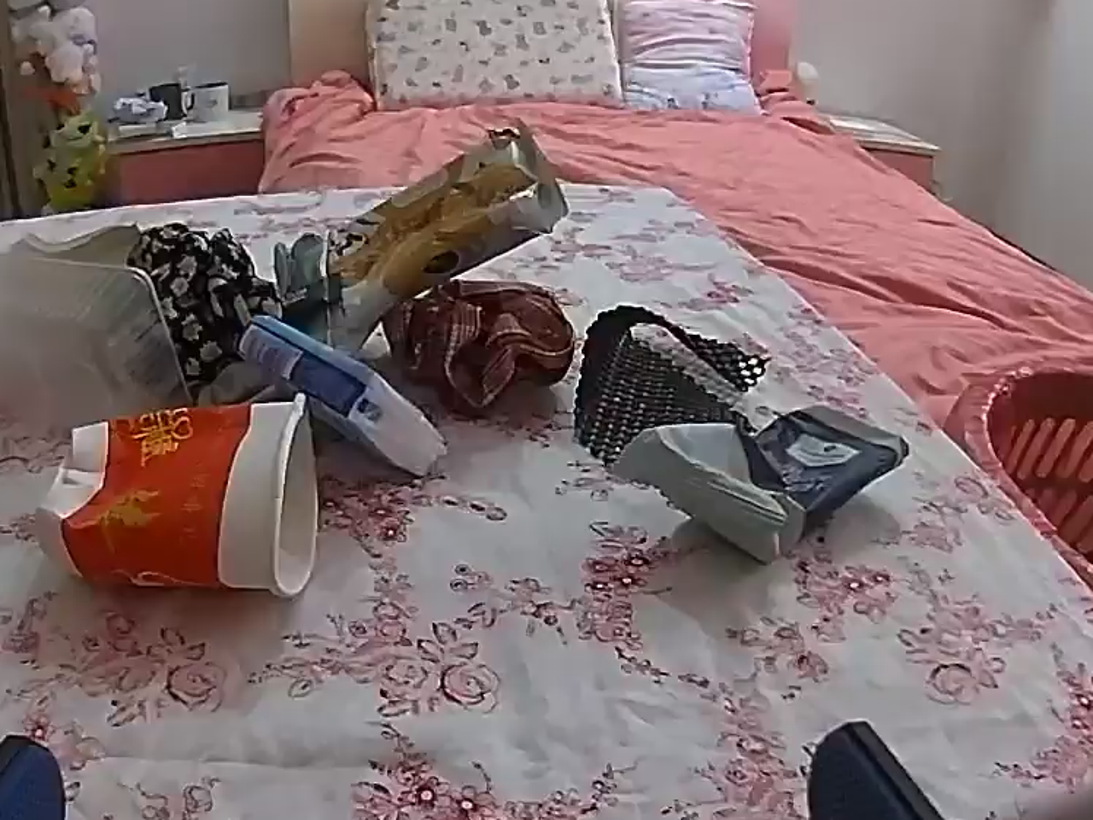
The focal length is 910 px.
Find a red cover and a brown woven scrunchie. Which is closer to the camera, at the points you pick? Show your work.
Red cover: pixel (911, 279), depth ≈ 128.5 cm
Brown woven scrunchie: pixel (463, 338), depth ≈ 36.4 cm
Compare the depths: 36.4 < 128.5
Closer to the camera: brown woven scrunchie
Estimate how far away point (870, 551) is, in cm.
30.2
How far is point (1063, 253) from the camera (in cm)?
261.2
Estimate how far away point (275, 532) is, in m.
0.250
